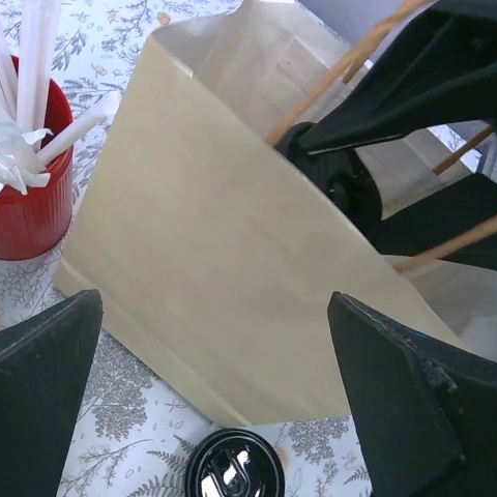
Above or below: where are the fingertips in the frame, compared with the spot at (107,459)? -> above
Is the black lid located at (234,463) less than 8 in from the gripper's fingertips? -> no
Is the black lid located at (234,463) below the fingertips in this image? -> yes
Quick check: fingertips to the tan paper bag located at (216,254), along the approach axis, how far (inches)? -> roughly 2.2 in
